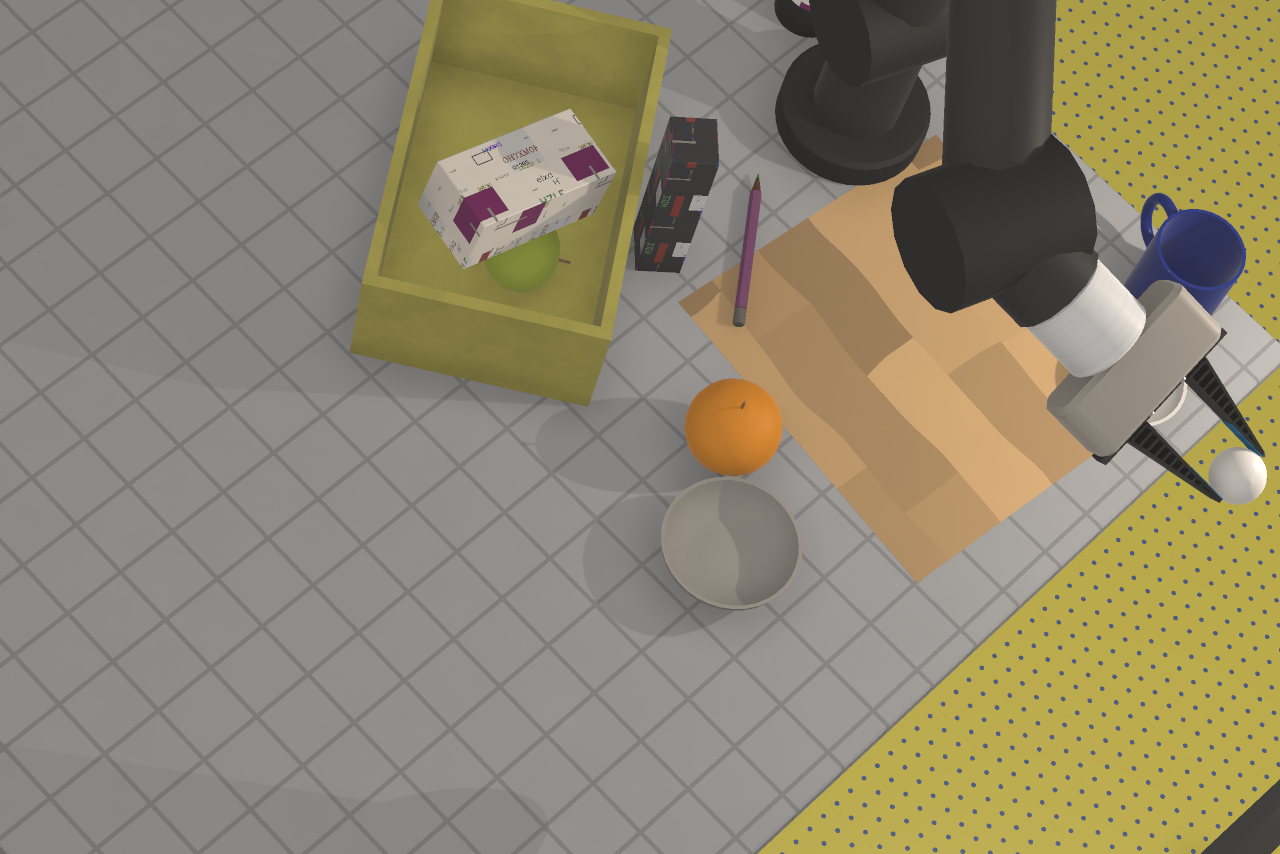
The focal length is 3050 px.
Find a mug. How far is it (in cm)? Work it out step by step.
Location: (1188, 253)
Edge pixels: (1145, 244), (1243, 268)
Apparent size = √((1243 − 1145)² + (268 − 244)²) = 101 px
True size ≈ 8.9 cm
Distance = focal length × true size ÷ apparent size = 3050 × 8.9 ÷ 101 = 268.8 cm
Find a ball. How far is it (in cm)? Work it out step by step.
Location: (1237, 475)
Edge pixels: (1217, 455), (1258, 495)
Apparent size = √((1258 − 1217)² + (495 − 455)²) = 57 px
True size ≈ 4.2 cm
Distance = focal length × true size ÷ apparent size = 3050 × 4.2 ÷ 57 = 224.7 cm
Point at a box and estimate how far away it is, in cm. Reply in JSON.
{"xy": [676, 194], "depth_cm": 245.2}
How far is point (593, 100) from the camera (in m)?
2.63
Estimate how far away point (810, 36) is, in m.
2.70
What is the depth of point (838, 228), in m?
2.62
